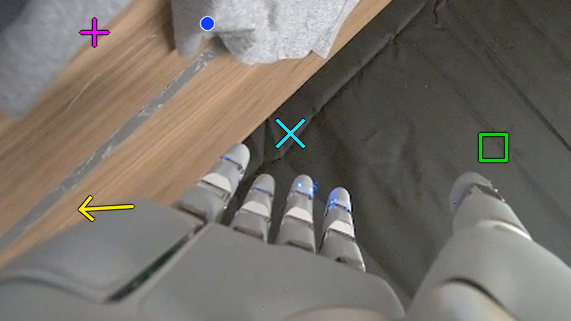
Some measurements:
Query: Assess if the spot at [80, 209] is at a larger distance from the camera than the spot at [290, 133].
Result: no
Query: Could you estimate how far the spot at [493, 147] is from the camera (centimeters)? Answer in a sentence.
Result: From the lens, the spot at [493, 147] is about 49.4cm away.
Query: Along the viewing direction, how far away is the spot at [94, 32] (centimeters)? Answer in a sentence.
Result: In this image, the depth of the spot at [94, 32] is roughly 16.0cm.
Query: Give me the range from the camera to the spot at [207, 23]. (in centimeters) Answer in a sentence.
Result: The range from the camera to the spot at [207, 23] is 19.3cm.
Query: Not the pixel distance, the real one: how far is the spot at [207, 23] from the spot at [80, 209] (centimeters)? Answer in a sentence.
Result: The estimated distance from the spot at [80, 209] to the spot at [207, 23] is 22.9cm.
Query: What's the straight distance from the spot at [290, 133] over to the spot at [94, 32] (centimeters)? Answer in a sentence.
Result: The segment joining the spot at [290, 133] and the spot at [94, 32] has a length of 38.2cm.
